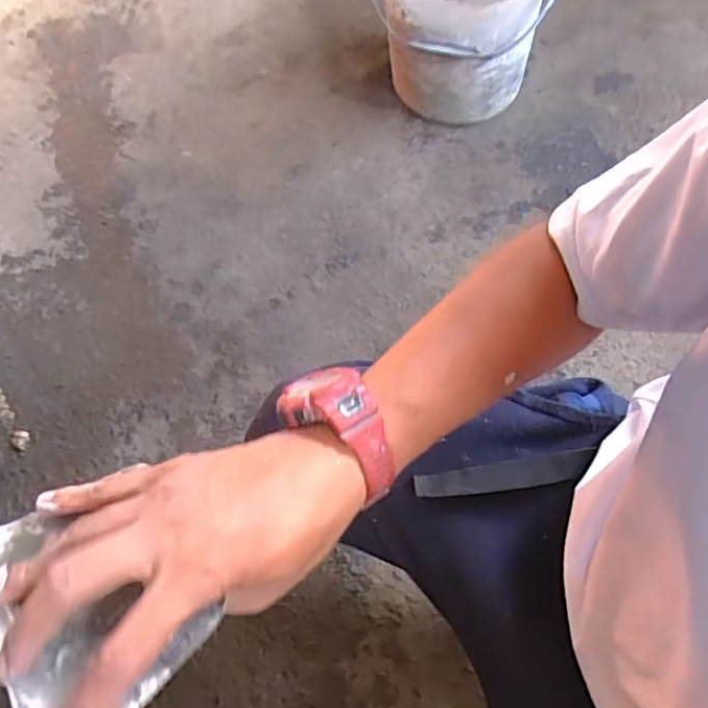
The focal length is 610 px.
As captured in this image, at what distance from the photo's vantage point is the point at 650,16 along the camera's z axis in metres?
1.191

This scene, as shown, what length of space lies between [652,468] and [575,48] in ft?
3.564

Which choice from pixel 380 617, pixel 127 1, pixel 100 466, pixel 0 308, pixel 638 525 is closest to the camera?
pixel 638 525

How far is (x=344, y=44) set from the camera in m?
1.260

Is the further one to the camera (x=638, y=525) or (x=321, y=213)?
(x=321, y=213)

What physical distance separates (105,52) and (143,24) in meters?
0.100

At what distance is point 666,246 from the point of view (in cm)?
30.9

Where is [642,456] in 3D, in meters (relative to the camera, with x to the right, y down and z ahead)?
(0.188, 0.067, 0.387)

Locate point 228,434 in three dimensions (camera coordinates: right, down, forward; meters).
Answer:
(-0.188, 0.122, 0.947)

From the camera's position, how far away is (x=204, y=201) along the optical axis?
3.649 feet

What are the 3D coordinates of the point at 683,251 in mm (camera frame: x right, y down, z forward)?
(169, -53, 299)

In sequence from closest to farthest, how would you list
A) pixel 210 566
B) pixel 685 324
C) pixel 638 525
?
pixel 210 566, pixel 685 324, pixel 638 525

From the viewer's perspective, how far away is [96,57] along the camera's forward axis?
126.3 centimetres

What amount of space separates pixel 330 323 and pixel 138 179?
47.5 cm

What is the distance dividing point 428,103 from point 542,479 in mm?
833

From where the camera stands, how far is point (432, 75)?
1.056 meters

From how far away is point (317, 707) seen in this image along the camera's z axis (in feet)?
2.589

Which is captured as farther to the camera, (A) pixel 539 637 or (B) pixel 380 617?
(B) pixel 380 617

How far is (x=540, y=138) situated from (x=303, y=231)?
468mm

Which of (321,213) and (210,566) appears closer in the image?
(210,566)

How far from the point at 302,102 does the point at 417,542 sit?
2.990ft

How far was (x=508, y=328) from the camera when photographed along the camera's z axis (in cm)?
38.4

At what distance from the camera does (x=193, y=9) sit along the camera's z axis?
1.273 m
